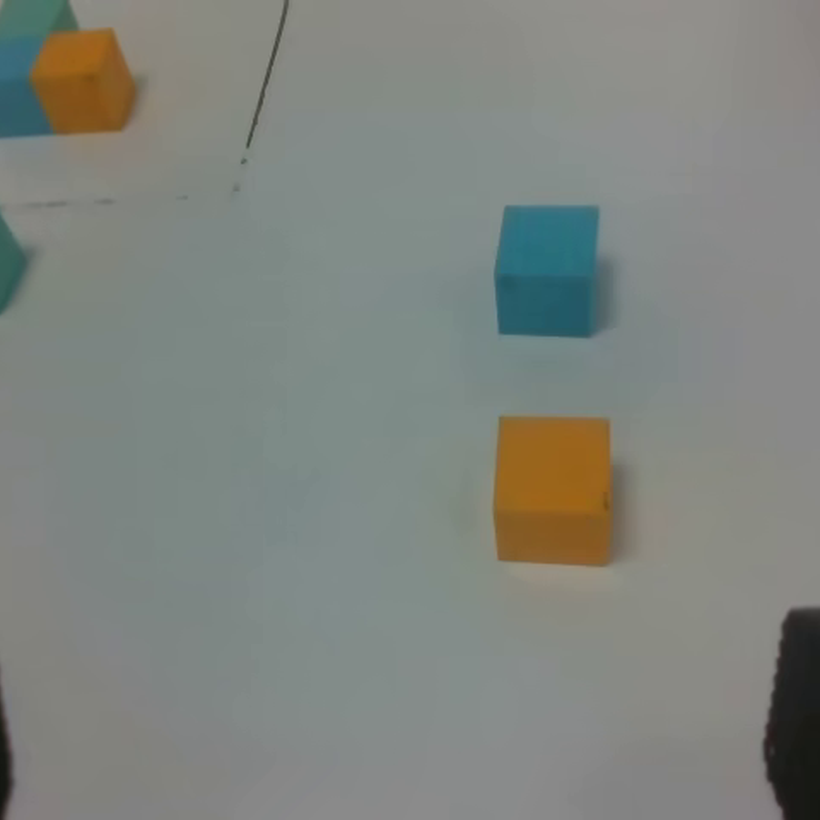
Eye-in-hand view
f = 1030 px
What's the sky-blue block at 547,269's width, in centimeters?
3.9
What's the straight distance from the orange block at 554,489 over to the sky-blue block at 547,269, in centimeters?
10.0
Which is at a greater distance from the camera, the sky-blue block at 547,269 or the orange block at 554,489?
sky-blue block
